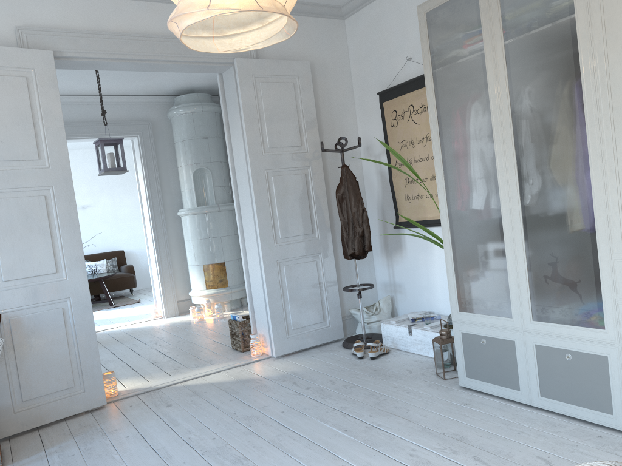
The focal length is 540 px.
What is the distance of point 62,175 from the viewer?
3.45 m

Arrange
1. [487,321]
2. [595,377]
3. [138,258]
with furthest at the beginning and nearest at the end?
[138,258] > [487,321] > [595,377]

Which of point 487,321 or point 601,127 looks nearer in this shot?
point 601,127

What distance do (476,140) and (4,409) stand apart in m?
4.47

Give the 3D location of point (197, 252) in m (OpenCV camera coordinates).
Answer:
(-1.41, 0.12, 6.65)

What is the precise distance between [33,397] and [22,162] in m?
1.44

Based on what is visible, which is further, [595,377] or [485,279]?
[485,279]

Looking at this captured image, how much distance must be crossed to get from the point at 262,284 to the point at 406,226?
1252 mm

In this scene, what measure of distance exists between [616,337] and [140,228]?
31.6 feet

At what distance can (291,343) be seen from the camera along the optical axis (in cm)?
431

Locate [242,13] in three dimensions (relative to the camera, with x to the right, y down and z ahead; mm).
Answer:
(-191, -643, 1509)

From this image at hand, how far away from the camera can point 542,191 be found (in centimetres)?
491

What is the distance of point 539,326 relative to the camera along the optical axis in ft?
8.56

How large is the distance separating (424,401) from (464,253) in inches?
108

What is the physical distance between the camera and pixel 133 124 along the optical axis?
263 inches

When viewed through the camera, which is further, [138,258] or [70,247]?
[138,258]

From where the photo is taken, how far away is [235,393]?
3.53m

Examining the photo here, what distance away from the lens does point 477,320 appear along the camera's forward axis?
2.94 meters

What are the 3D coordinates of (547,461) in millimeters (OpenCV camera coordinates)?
(956, 884, 2177)

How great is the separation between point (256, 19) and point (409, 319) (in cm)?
302

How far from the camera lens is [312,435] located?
273cm

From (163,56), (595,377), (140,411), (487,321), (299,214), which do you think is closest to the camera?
(595,377)

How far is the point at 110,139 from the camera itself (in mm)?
4984
